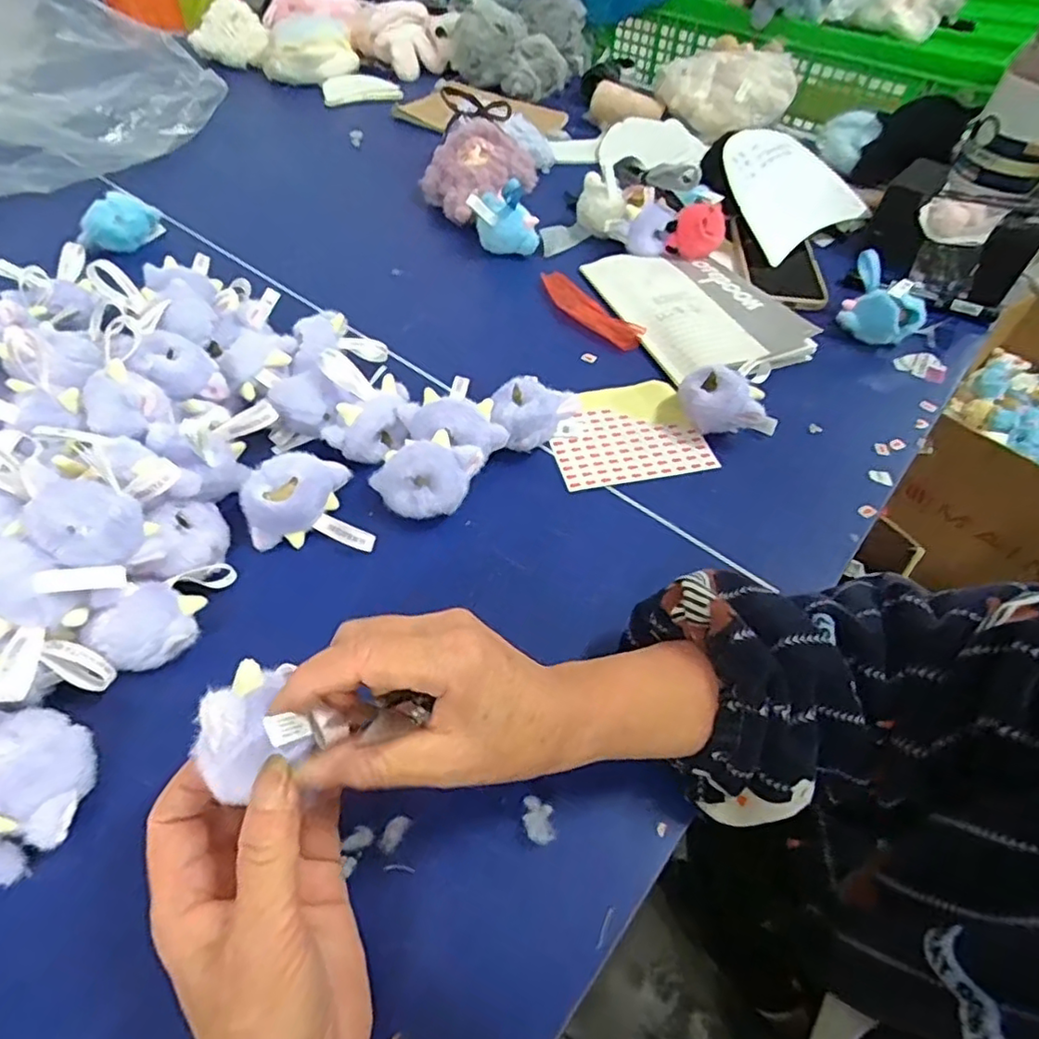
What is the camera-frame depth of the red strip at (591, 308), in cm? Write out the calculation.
Edges: (540, 278), (638, 345)
Actual size across the line of sight ≈ 11.3 cm
Apparent size = √((638 − 540)² + (345 − 278)²) = 119 px
Focal length ≈ 610 px
Distance from the camera = focal length × actual size / apparent size = 610 × 11.3 / 119 = 57.9 cm
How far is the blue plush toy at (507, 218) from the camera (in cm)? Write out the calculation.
Edges: (511, 179), (510, 256)
Actual size across the line of sight ≈ 7.9 cm
Apparent size = √((511 − 510)² + (256 − 179)²) = 77 px
Distance from the camera = focal length × actual size / apparent size = 610 × 7.9 / 77 = 62.6 cm
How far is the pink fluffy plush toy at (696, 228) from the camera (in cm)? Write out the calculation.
Edges: (667, 237), (725, 236)
Actual size across the line of sight ≈ 6.1 cm
Apparent size = √((725 − 667)² + (237 − 236)²) = 58 px
Distance from the camera = focal length × actual size / apparent size = 610 × 6.1 / 58 = 64.2 cm
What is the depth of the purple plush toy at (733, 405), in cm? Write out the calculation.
Edges: (688, 420), (776, 420)
Actual size across the line of sight ≈ 6.9 cm
Apparent size = 776 − 688 = 88 px
Distance from the camera = focal length × actual size / apparent size = 610 × 6.9 / 88 = 47.8 cm
